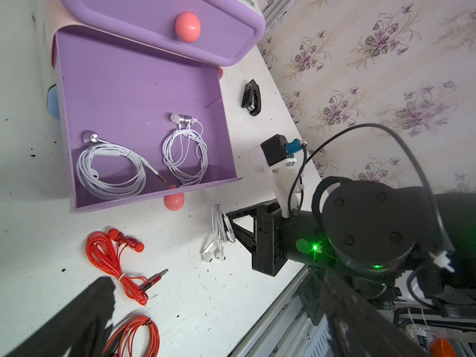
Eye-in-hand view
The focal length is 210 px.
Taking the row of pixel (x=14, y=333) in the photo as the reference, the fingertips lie above it.
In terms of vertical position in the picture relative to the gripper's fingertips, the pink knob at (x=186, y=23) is further up.
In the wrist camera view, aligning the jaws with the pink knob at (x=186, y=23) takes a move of 2.8 cm left and 10.7 cm up.
